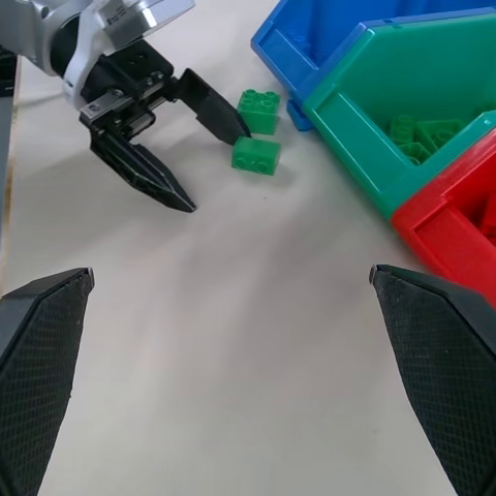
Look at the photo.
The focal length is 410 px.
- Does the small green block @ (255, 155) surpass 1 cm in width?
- Yes
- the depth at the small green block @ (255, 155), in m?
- 0.287 m.
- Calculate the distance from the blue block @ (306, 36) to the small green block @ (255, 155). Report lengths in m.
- approx 0.164 m
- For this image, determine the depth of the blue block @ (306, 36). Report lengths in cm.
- That's 37.3 cm.
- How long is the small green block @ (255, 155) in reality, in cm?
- My estimate is 3.2 cm.
